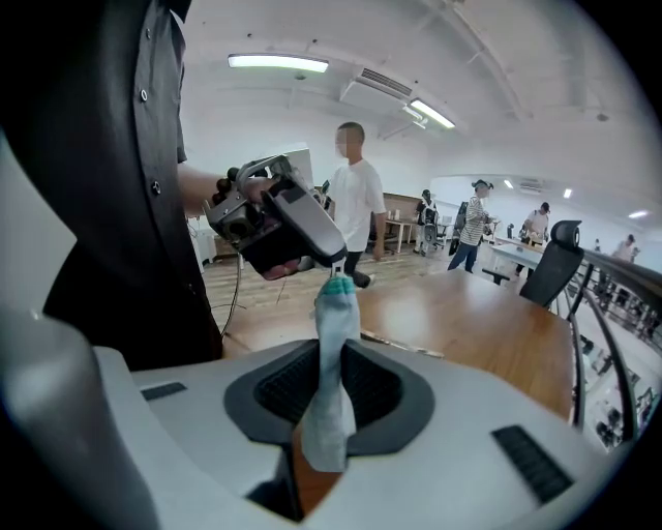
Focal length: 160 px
<question>How far do you reckon the point at <368, 143> is from the point at <233, 134>?
(A) 2.86 m
(B) 6.05 m
(C) 4.16 m
(D) 1.97 m</question>
<answer>(A) 2.86 m</answer>
<question>distance camera the point at <368, 143>
(A) 12.75 m
(B) 6.22 m
(C) 3.03 m</question>
<answer>(C) 3.03 m</answer>
<question>depth of the point at <292, 319>
(A) 0.51 m
(B) 0.25 m
(C) 0.73 m
(D) 0.36 m</question>
<answer>(D) 0.36 m</answer>
<question>distance from camera to the point at <432, 268>?
(A) 1.76 m
(B) 2.65 m
(C) 1.17 m</question>
<answer>(B) 2.65 m</answer>
<question>how far away is the point at <291, 322> from the camera in this shot
(A) 0.52 m
(B) 0.23 m
(C) 0.35 m</question>
<answer>(C) 0.35 m</answer>
